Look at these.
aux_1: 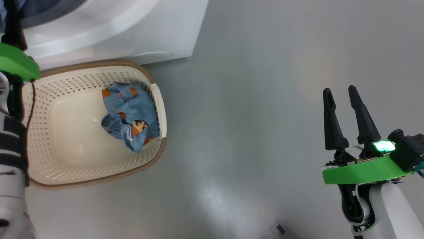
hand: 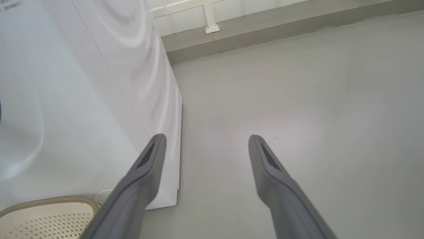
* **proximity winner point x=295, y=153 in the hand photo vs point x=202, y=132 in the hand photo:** point x=295, y=153 in the hand photo
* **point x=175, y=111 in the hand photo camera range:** 66.4 centimeters
